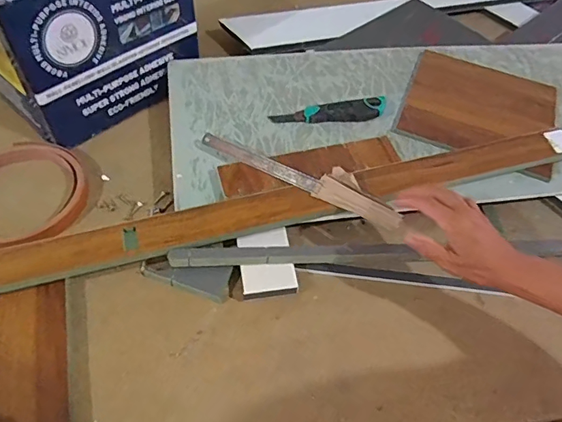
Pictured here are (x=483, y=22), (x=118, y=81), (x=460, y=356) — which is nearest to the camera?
(x=460, y=356)

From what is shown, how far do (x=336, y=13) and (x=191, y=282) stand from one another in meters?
0.682

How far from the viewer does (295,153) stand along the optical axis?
2.163ft

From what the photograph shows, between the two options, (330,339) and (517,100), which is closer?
(330,339)

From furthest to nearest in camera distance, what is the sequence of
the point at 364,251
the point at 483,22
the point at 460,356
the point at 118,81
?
the point at 483,22 > the point at 118,81 > the point at 364,251 > the point at 460,356

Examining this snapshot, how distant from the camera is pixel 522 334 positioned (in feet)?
1.809

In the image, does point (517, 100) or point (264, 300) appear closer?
point (264, 300)

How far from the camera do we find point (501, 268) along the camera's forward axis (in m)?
0.460

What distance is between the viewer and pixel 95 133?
2.445 feet

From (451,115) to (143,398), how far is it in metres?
0.610

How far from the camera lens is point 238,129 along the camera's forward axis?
2.303 feet

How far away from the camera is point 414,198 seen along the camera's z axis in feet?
1.652

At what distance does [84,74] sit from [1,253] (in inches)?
11.69

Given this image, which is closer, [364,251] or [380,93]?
[364,251]

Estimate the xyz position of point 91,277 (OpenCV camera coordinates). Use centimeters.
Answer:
(-24.2, 8.6, 57.2)

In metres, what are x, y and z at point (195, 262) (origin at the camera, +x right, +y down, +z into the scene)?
(-0.108, 0.066, 0.566)

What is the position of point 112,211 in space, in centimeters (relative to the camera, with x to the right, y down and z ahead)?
(-24.4, 0.0, 65.1)

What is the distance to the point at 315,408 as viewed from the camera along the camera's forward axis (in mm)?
486

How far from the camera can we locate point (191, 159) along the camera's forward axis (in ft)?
2.165

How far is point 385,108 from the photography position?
0.732 metres

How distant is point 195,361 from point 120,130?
43.2cm

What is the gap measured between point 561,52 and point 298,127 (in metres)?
0.563

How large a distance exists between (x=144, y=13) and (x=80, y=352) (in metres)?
0.499
